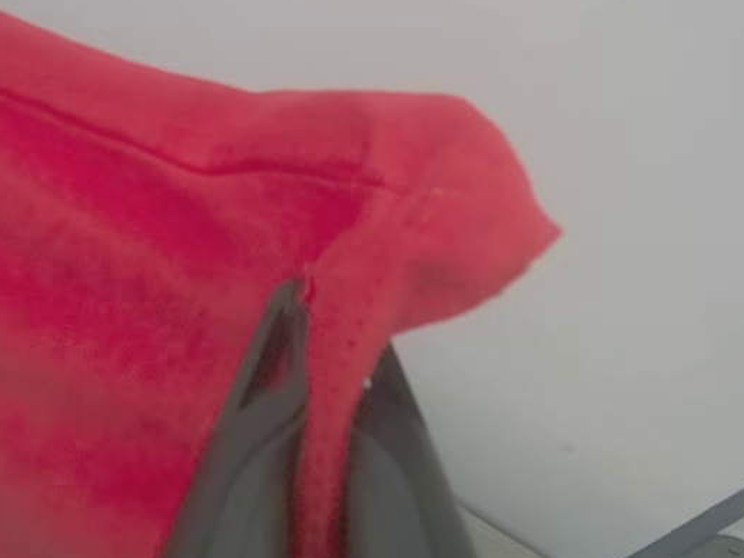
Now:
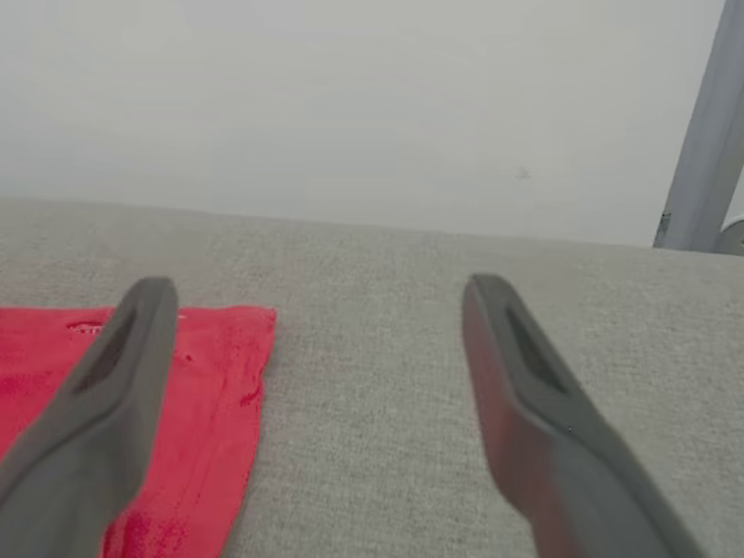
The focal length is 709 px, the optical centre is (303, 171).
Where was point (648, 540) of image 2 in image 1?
on the gripper
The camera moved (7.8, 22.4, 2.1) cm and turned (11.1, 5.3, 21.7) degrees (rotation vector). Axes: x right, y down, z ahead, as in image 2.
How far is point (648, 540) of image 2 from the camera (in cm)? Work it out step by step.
Match in image 1: it moves with the camera, so can't triangulate
Depth by eye: about 6.4 cm
